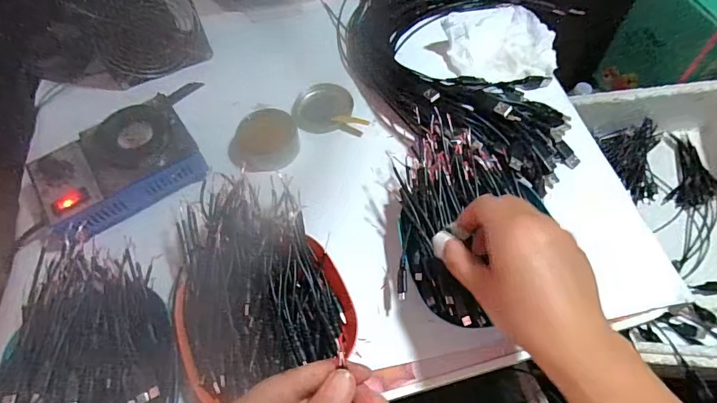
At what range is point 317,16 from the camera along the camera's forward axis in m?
0.59

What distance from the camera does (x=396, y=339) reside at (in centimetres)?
37.6

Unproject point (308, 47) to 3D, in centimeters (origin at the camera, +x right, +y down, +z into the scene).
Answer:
(-6.5, -20.2, 57.6)

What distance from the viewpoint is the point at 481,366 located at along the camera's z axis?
36.6 centimetres

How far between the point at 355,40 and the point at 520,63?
0.20 metres

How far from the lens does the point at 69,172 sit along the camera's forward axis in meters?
0.43

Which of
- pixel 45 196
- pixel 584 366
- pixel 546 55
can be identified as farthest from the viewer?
pixel 546 55

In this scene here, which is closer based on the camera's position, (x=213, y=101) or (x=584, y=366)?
(x=584, y=366)

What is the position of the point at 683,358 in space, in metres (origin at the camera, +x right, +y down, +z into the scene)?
(0.402, 0.195, 0.544)

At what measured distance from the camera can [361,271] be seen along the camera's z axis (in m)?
0.41

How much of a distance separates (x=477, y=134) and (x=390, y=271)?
0.524 ft

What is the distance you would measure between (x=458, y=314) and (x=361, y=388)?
0.13 m

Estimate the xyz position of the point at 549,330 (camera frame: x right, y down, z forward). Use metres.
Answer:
(0.112, 0.075, 0.257)

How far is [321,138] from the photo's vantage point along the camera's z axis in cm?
48.5

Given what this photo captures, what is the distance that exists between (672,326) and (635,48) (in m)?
0.47

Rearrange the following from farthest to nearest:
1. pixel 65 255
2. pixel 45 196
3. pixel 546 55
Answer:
pixel 546 55 > pixel 45 196 > pixel 65 255

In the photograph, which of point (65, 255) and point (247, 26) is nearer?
point (65, 255)

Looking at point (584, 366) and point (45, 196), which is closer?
point (584, 366)

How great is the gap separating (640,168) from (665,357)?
0.33 meters

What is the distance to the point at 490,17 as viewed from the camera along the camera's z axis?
1.820ft

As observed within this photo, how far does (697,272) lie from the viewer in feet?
2.15

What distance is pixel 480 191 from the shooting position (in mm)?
399

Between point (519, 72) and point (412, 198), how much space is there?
0.23 m
